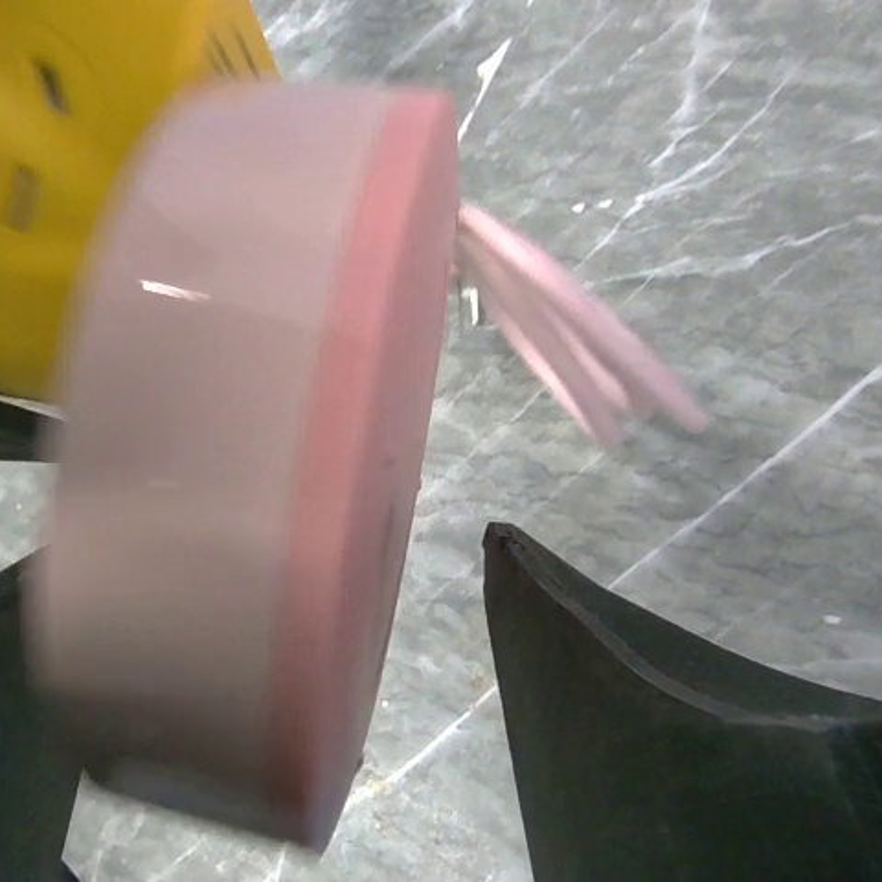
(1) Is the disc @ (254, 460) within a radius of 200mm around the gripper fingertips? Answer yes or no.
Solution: yes
